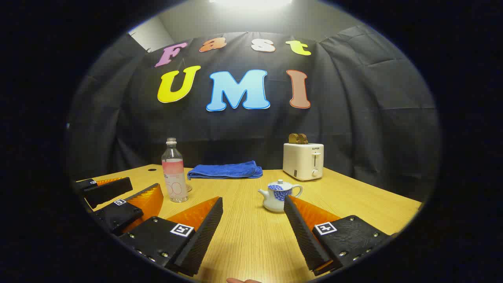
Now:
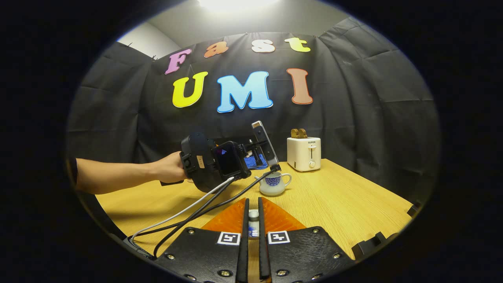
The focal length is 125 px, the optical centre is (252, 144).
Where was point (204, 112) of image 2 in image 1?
[191, 109]
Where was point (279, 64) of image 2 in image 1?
[278, 64]
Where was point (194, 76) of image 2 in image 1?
[185, 70]
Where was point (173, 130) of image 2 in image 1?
[155, 128]
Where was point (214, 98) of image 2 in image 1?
[204, 95]
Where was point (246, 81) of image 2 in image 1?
[242, 78]
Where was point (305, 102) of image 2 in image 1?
[302, 106]
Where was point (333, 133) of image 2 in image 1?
[331, 139]
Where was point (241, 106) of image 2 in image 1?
[234, 105]
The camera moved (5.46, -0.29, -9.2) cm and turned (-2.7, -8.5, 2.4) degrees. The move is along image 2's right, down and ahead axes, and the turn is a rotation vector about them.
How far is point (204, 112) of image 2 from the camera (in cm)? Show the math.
Same point in image 1: (191, 109)
Lens distortion: too large to triangulate
Depth ≈ 75.9 cm
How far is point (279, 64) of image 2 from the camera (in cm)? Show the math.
Same point in image 1: (278, 64)
Lens distortion: too large to triangulate
Depth ≈ 70.5 cm
